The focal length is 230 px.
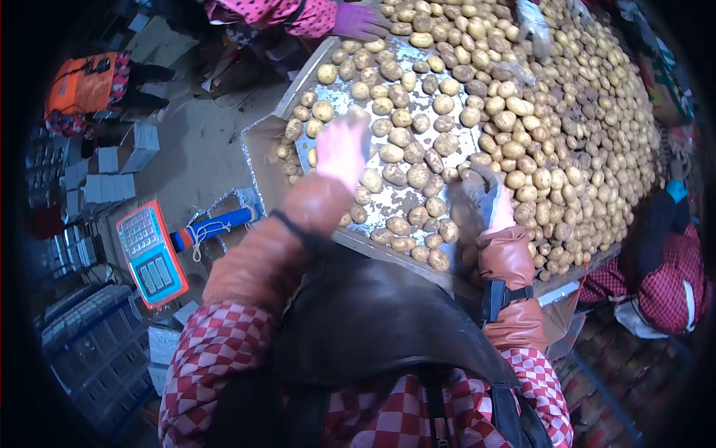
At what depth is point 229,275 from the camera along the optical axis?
0.798ft

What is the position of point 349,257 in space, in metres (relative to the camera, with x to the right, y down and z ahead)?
(-0.052, 0.073, 0.500)

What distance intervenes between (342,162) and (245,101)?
1.384 m

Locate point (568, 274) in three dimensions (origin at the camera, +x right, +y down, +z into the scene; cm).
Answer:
(61.6, 15.9, 51.3)

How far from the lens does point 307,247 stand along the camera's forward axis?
1.111 ft

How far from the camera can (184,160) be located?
4.516 feet

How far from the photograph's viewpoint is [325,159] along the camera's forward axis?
1.251ft

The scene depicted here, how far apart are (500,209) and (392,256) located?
0.254 m

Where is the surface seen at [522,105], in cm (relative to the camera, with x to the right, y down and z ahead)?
(33.5, -26.6, 38.3)

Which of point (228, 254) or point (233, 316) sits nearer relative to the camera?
point (233, 316)

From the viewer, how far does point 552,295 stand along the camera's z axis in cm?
53.3

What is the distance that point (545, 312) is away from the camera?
72.2 centimetres

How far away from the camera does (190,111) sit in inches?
50.52

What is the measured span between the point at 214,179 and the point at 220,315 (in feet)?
5.353

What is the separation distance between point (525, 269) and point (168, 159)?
2.485 metres

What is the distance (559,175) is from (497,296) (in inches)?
13.93

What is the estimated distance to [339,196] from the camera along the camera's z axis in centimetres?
36.6

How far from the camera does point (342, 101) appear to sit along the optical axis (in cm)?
48.5

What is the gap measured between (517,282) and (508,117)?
34.0 cm
